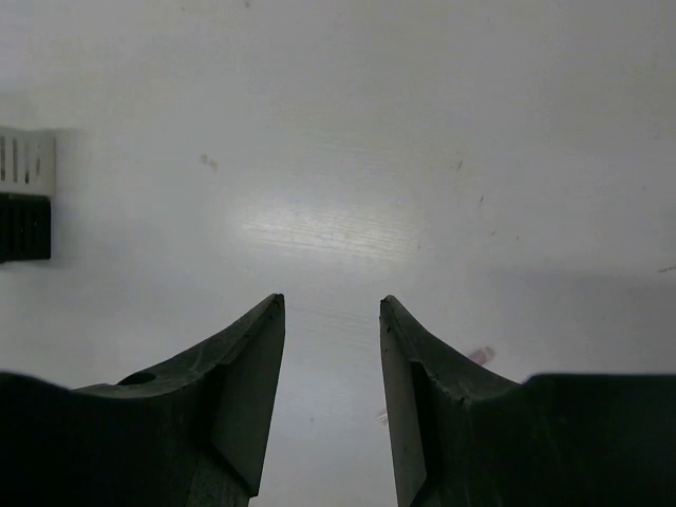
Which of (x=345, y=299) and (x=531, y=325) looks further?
(x=345, y=299)

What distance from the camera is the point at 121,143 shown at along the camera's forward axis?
0.484 metres

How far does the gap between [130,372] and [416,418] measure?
512 millimetres

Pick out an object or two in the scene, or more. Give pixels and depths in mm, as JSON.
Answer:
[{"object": "desk", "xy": [338, 127], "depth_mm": 397}]

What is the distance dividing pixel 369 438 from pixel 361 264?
0.168 meters

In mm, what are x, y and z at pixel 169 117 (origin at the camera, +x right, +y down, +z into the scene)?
(-199, -148, 461)

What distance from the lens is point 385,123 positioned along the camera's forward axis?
0.383 metres

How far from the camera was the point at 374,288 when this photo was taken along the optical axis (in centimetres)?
39.1

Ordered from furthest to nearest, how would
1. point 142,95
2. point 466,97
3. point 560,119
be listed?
point 142,95
point 466,97
point 560,119

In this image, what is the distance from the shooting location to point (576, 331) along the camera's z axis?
33.7 centimetres

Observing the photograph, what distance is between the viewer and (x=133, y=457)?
53 millimetres

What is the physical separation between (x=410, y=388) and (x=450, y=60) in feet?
1.157

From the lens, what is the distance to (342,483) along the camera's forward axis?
0.407 meters

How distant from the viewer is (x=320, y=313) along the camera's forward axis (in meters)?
0.409

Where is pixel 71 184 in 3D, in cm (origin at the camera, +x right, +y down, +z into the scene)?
(-34.5, -8.3, 51.3)

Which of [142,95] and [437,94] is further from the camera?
[142,95]

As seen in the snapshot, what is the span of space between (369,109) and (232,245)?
0.646 feet

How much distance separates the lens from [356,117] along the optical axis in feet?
1.284
